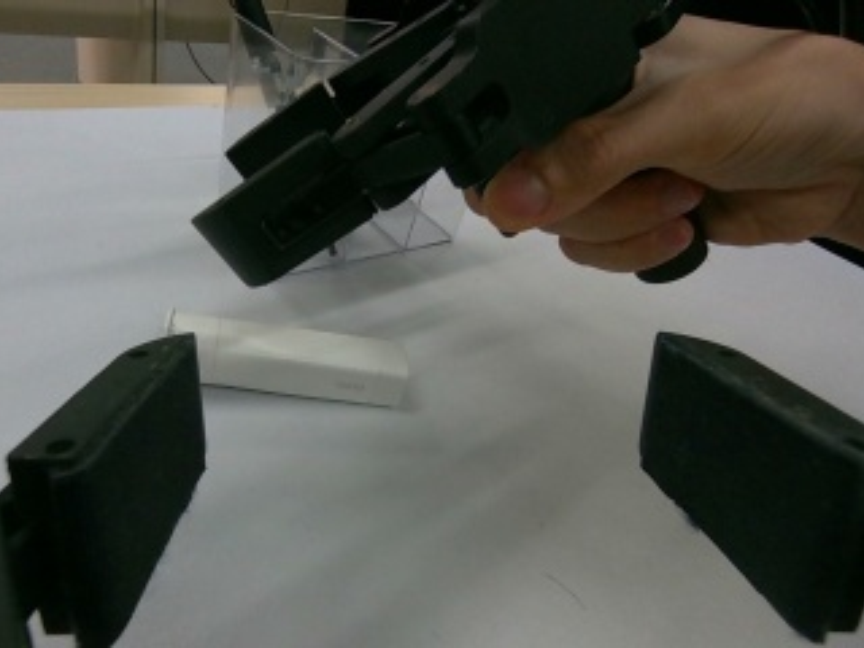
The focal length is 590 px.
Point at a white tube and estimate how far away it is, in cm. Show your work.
Location: (290, 360)
Endpoints: (284, 395), (292, 328)
Apparent span = √((292 - 284)² + (395 - 328)²) = 67 px
Real span ≈ 2.4 cm
Depth = focal length · real span / apparent span = 590 · 2.4 / 67 = 21.1 cm
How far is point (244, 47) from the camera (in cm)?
24.0
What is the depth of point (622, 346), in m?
0.299
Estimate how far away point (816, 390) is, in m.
0.313
